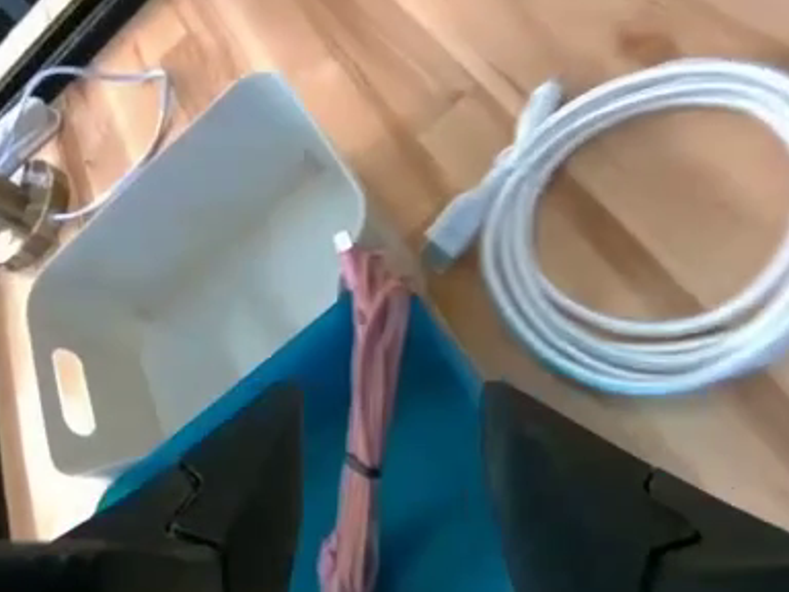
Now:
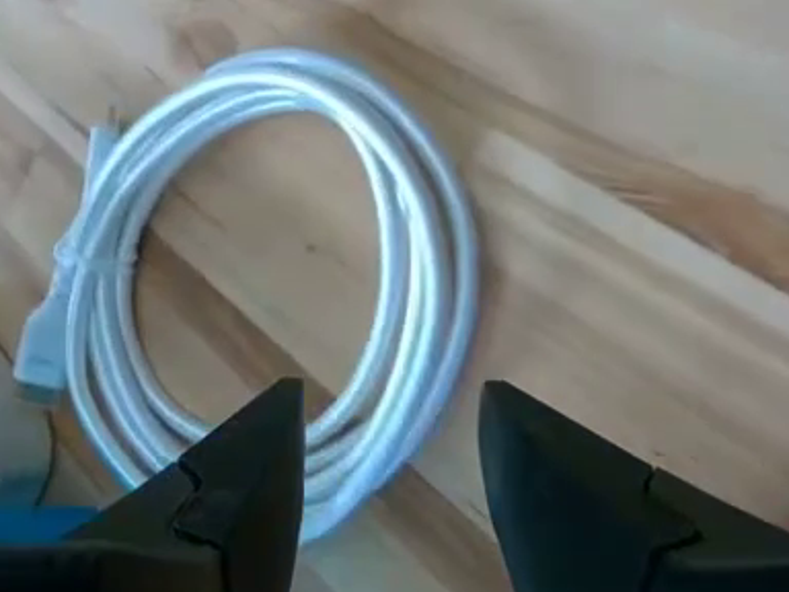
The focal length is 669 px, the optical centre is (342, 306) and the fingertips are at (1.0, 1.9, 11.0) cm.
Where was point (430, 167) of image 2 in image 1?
out of view
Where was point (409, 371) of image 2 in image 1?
out of view
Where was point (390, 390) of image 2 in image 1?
[774, 310]
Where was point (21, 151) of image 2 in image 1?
[450, 90]
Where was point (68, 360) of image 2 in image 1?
[485, 238]
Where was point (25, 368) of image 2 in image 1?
[437, 233]
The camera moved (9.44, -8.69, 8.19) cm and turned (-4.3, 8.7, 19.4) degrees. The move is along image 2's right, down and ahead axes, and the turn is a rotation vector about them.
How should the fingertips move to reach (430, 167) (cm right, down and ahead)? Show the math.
Same point in image 1: out of view, so can't triangulate
Depth ~ 17.7 cm
Right of the camera = (x - centre x) * depth / focal length = (430 - 342) * 17.7 / 669 = 2.3 cm
Down from the camera = (y - centre y) * depth / focal length = (167 - 306) * 17.7 / 669 = -3.7 cm
From the fingertips = (right, down, depth) - fingertips = (2.3, -3.7, 17.7) - (1.0, 1.9, 11.0) = (1.3, -5.6, 6.7) cm
Would the fingertips close on that exact spot? no
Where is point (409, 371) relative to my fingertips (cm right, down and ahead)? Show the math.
Same point in image 1: out of view, so can't triangulate
Depth ~ 17.2 cm
Right of the camera = (x - centre x) * depth / focal length = (409 - 342) * 17.2 / 669 = 1.7 cm
Down from the camera = (y - centre y) * depth / focal length = (371 - 306) * 17.2 / 669 = 1.7 cm
From the fingertips = (right, down, depth) - fingertips = (1.7, 1.7, 17.2) - (1.0, 1.9, 11.0) = (0.7, -0.2, 6.2) cm
Would the fingertips close on that exact spot? no
